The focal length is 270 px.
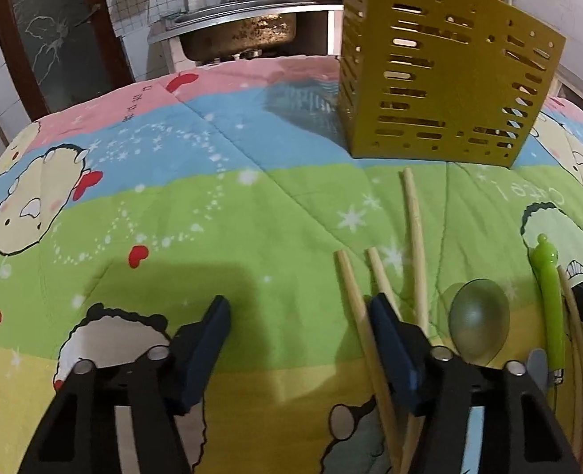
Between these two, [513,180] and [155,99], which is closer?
[513,180]

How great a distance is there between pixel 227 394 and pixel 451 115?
0.664ft

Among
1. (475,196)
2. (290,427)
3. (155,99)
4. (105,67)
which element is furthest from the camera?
(105,67)

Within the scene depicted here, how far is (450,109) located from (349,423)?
0.605ft

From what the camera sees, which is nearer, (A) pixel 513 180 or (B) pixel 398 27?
(B) pixel 398 27

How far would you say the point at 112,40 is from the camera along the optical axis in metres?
0.852

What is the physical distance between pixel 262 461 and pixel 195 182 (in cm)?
15.8

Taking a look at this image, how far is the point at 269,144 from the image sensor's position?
18.3 cm

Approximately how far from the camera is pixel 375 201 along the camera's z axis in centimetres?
15.4

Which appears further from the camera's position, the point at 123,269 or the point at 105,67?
the point at 105,67

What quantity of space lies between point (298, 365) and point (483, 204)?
149mm

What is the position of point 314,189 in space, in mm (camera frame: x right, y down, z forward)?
(13, -28, 159)

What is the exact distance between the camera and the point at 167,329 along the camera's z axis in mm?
117

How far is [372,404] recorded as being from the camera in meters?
0.095

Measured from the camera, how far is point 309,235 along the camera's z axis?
0.467 ft

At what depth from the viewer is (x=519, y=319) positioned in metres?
0.102

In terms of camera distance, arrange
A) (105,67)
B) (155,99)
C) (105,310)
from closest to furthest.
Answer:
(105,310), (155,99), (105,67)

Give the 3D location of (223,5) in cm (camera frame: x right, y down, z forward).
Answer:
(-29.9, -98.2, 83.4)

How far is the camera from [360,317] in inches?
4.57

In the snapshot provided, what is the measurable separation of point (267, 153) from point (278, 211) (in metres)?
0.050

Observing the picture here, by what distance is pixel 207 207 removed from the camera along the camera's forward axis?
15.4cm

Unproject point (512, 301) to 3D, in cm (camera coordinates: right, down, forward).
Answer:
(11.7, 3.5, 10.8)

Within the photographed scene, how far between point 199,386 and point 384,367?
0.221 ft
